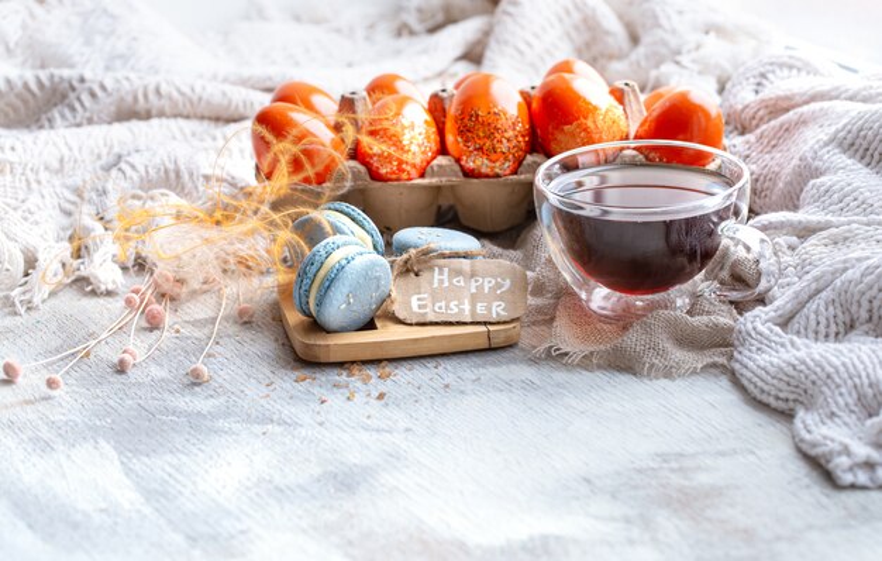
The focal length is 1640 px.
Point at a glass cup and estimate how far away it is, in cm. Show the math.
Pixel: (647, 224)
Edges: (537, 207), (771, 244)
Size in the image = sqrt((771 - 537)**2 + (244 - 207)**2) = 237 px
Physical size ~ 11.5 cm
Depth = focal length * physical size / size in the image = 1640 * 11.5 / 237 = 79.6 cm
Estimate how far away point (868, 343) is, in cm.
74.2
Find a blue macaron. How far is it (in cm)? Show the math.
Pixel: (341, 284)
Edges: (300, 312), (382, 257)
Size in the image = sqrt((382 - 300)**2 + (312 - 257)**2) = 99 px
Physical size ~ 4.7 cm
Depth = focal length * physical size / size in the image = 1640 * 4.7 / 99 = 77.9 cm
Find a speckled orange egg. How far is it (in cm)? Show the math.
Pixel: (488, 127)
Edges: (483, 74), (491, 176)
Size in the image = sqrt((491 - 483)**2 + (176 - 74)**2) = 102 px
Physical size ~ 5.6 cm
Depth = focal length * physical size / size in the image = 1640 * 5.6 / 102 = 90.0 cm
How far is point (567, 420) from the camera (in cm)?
74.4
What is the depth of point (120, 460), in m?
0.727
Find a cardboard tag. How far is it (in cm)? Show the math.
Pixel: (461, 292)
Edges: (395, 295), (526, 289)
Size in the image = sqrt((526 - 395)**2 + (295 - 289)**2) = 131 px
Physical size ~ 6.5 cm
Depth = focal length * physical size / size in the image = 1640 * 6.5 / 131 = 81.4 cm
